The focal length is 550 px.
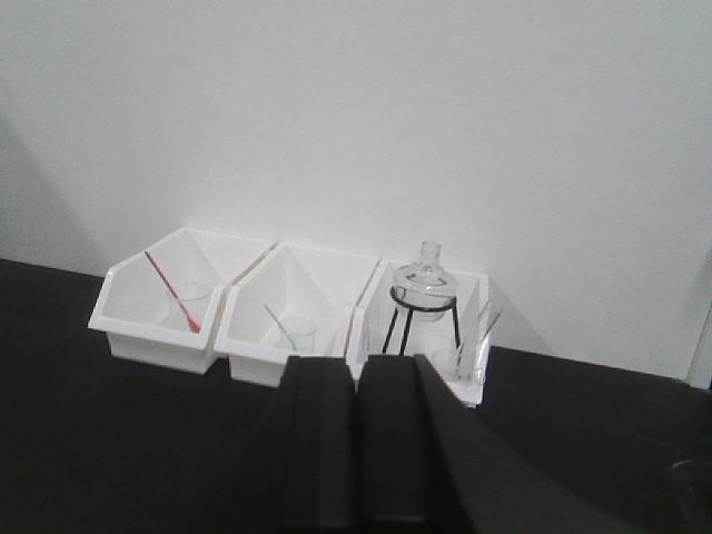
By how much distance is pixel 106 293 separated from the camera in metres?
0.670

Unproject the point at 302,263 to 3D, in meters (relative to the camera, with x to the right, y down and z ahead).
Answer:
(-0.081, 0.021, 0.814)

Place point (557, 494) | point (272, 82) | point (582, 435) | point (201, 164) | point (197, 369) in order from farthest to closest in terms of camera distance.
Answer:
point (201, 164), point (272, 82), point (197, 369), point (582, 435), point (557, 494)

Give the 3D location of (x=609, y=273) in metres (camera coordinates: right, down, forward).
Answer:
(0.335, 0.032, 0.733)

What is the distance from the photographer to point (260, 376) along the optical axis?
25.92 inches

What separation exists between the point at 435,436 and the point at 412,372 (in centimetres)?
2.6

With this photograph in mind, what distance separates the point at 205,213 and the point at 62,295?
0.250 meters

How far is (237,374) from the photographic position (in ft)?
2.189

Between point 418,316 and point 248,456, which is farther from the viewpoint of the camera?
point 418,316

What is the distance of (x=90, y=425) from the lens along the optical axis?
0.579 metres

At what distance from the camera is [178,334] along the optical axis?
0.643 metres

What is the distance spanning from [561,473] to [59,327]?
65.3cm

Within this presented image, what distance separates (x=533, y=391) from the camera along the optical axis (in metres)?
0.705

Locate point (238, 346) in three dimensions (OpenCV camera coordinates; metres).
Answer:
(-0.136, 0.112, 0.632)

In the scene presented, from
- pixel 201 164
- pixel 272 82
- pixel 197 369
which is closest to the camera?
pixel 197 369

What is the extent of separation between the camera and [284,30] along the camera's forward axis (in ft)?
2.364

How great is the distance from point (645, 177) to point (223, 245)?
585 millimetres

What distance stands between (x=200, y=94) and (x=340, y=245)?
290 millimetres

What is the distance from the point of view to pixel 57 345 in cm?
71.1

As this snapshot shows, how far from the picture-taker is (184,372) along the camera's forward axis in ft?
2.228

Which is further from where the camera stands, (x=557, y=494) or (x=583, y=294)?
(x=583, y=294)

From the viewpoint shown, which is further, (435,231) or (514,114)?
(435,231)

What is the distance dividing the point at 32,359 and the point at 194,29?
18.63 inches
